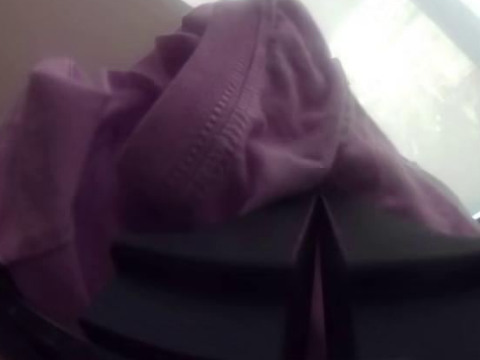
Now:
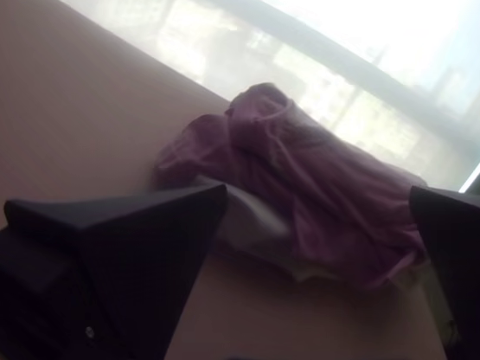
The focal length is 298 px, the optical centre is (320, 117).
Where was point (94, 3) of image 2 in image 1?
out of view
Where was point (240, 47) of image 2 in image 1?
out of view
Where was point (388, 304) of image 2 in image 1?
out of view
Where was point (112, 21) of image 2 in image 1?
out of view
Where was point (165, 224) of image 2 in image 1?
on the gripper
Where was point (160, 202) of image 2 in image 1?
on the gripper
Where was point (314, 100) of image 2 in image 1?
[355, 24]
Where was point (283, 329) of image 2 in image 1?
out of view
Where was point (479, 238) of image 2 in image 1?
on the gripper
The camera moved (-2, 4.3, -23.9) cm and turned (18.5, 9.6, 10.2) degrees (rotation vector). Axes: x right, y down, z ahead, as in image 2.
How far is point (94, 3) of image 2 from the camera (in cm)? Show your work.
In image 1: out of view, so can't triangulate
Estimated depth ≈ 61.5 cm
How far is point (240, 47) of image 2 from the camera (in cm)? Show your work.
In image 1: out of view, so can't triangulate
Estimated depth ≈ 67.2 cm
